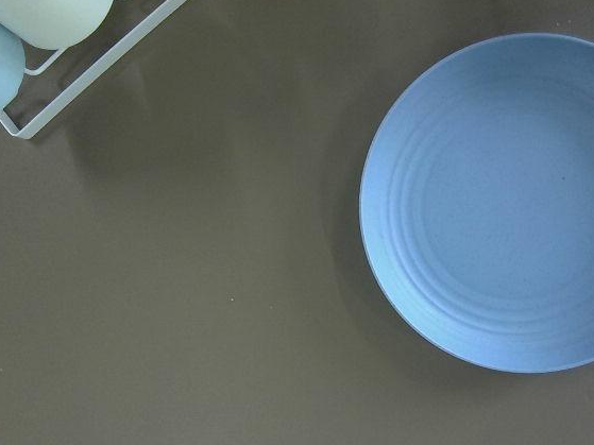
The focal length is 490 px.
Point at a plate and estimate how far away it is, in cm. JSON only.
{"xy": [520, 202], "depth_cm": 35.3}
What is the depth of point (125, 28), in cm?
36.7
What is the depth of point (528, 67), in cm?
34.1
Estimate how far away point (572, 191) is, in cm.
35.1
